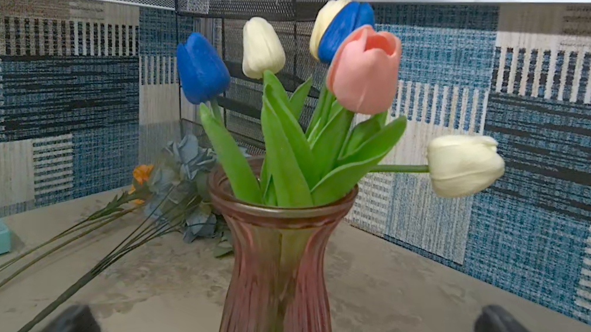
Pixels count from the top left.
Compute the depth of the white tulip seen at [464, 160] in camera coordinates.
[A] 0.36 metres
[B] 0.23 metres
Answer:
B
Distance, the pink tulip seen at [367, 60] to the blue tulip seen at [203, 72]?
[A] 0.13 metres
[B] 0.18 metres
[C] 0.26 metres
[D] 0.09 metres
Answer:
A
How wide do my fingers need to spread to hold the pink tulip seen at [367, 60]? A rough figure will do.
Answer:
0.03 metres
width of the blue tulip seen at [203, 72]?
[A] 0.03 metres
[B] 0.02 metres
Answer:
A
